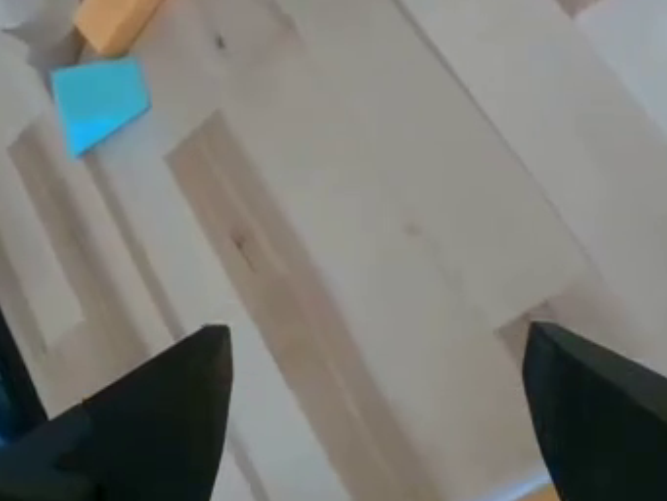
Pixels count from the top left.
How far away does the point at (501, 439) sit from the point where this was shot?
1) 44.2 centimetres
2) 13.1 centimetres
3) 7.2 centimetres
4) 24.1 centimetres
4) 24.1 centimetres
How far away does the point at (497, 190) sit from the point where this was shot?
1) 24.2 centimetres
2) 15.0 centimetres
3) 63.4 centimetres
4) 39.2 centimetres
1) 24.2 centimetres
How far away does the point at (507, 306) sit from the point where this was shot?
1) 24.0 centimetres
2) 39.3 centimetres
1) 24.0 centimetres
